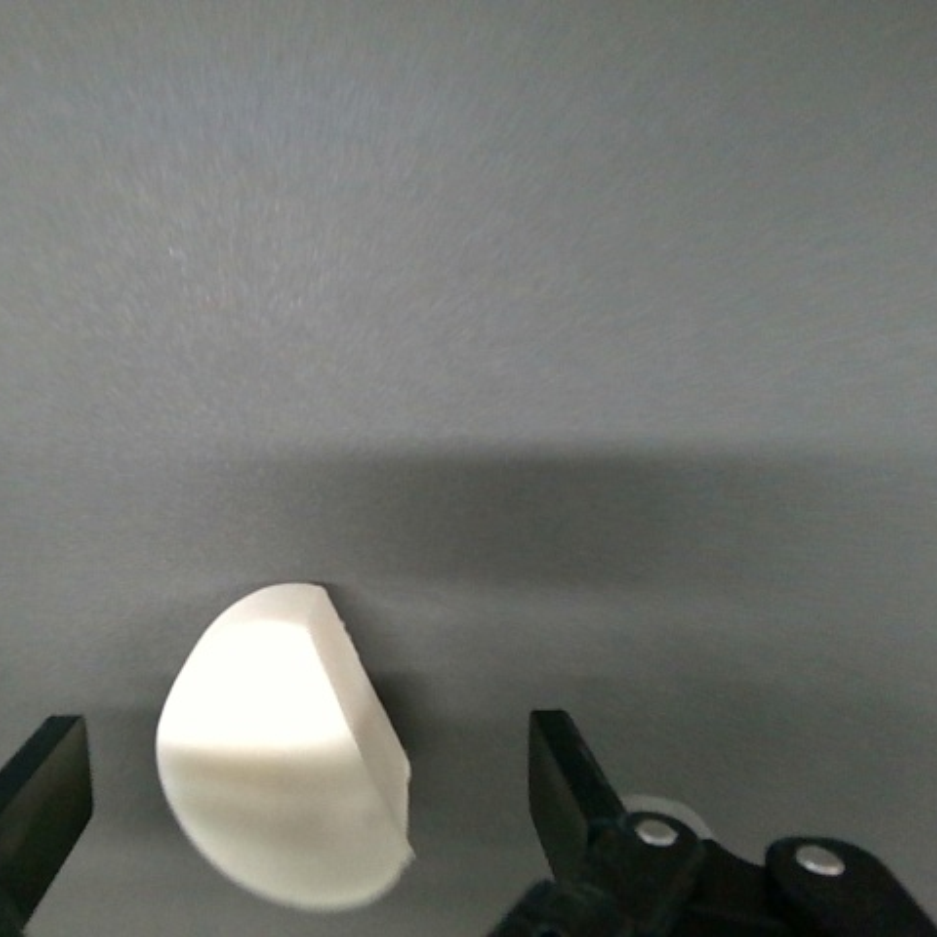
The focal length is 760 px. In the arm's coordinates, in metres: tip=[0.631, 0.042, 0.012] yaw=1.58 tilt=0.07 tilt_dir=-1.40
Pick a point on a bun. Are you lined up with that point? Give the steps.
Bun: pixel (282, 772)
Going straight down, the gripper lands at: (311, 762)
Offset right in the picture ≈ -0.003 m
Offset up in the picture ≈ 0.008 m
Picture right, in the arm's axes = (cos(yaw), sin(yaw)) = (cos(1.58), sin(1.58)) = (-0.009, 1.000)
Picture up, in the arm's axes = (-sin(yaw), cos(yaw)) = (-1.000, -0.009)
Move = offset right × picture right + offset up × picture up = -0.003 × (-0.009, 1.000) + 0.008 × (-1.000, -0.009) = (-0.008, -0.003) m
Target = tip + move = (0.631, 0.042) + (-0.008, -0.003) = (0.623, 0.039) m
Length of the move = √((-0.008)² + (-0.003)²) = 0.009 m
Lined up (within 0.02 m)? 0.009 < 0.02, so yes
